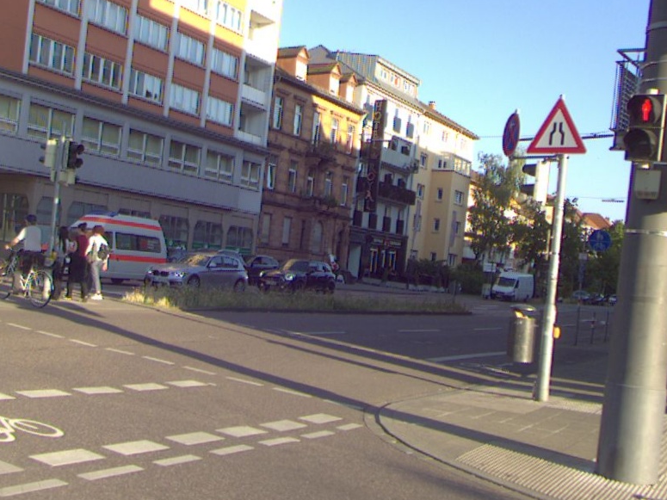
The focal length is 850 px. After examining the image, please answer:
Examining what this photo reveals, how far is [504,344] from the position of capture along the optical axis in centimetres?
2326

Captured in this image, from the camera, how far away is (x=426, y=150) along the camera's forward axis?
79455 mm

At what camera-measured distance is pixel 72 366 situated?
383 inches

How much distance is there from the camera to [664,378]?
7.44 m

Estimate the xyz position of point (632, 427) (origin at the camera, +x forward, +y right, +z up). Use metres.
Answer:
(7.41, 2.47, -1.44)

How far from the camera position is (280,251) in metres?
58.7

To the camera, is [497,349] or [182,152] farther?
[182,152]

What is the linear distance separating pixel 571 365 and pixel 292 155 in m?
41.2

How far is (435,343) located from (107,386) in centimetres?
1257

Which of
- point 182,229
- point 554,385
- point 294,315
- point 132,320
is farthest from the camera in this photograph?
point 182,229

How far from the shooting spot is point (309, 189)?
62.5 m

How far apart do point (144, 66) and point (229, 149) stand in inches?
335

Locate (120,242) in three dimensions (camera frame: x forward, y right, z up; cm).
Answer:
(2912, -750, 25)

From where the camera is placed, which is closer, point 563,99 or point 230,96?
point 563,99

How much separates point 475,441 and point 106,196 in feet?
123

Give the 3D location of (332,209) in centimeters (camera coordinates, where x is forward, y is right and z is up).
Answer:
(6149, -19, 282)

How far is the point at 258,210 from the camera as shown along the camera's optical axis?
55.7m

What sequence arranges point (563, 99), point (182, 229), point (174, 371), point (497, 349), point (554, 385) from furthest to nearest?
point (182, 229) > point (497, 349) > point (554, 385) > point (563, 99) > point (174, 371)

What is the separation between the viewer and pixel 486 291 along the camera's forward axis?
236 ft

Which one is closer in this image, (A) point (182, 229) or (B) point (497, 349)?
(B) point (497, 349)

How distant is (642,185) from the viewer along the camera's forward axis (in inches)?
293

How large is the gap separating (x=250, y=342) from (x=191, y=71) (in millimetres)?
36160

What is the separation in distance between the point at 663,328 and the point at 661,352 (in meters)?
0.20
